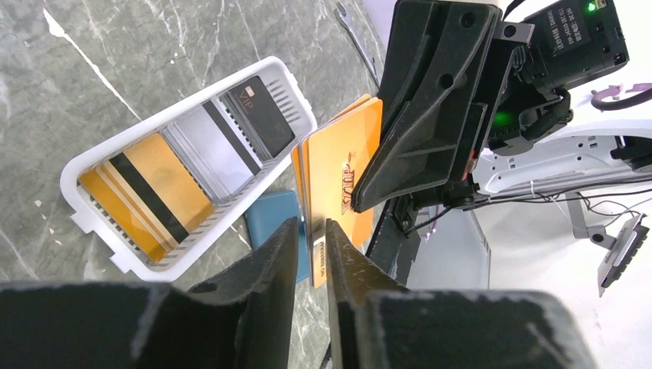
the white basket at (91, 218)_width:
10.9 cm
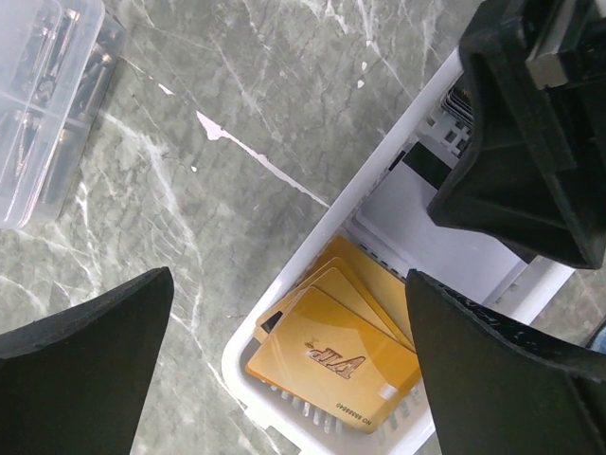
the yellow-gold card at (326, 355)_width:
5.3 cm
